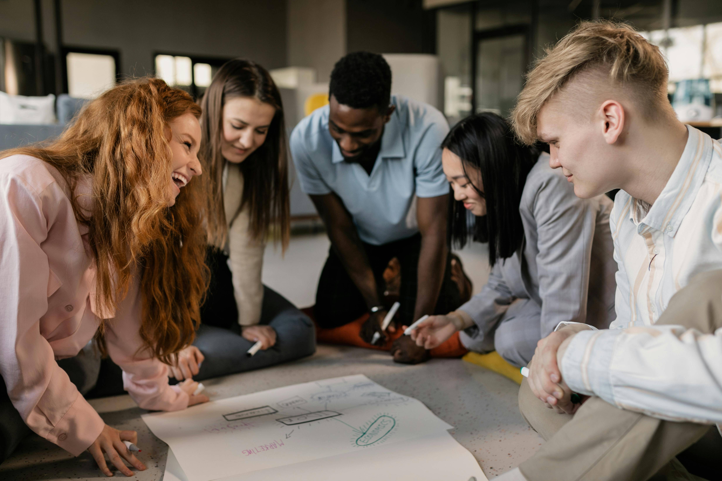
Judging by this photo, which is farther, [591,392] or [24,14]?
[24,14]

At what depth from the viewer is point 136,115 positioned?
1.02m

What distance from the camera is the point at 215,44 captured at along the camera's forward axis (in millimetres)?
7910

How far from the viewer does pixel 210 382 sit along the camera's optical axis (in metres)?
1.59

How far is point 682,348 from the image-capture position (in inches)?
25.0

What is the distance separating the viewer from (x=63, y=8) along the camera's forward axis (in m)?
6.79

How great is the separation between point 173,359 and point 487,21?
7.02 m

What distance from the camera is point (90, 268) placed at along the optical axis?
1.05 meters

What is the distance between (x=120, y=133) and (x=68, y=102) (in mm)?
3173

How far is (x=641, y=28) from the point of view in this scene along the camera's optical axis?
627 centimetres

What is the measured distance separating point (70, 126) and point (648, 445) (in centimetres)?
112

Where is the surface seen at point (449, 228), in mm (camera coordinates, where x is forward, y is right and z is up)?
(1624, 261, 35)

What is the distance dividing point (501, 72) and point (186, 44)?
171 inches

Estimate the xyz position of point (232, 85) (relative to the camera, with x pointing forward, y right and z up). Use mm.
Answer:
(1601, -371, 450)

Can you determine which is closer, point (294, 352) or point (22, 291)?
point (22, 291)

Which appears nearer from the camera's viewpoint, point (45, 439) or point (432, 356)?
point (45, 439)

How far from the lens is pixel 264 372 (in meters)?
1.68

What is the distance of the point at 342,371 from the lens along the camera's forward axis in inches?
66.4

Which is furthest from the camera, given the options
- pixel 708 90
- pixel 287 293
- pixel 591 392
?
pixel 708 90

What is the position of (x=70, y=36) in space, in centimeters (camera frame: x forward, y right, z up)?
(688, -361, 253)

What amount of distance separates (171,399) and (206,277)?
360mm

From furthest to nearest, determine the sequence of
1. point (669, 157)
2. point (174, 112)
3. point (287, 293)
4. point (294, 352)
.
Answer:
point (287, 293) → point (294, 352) → point (174, 112) → point (669, 157)

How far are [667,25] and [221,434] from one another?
656cm
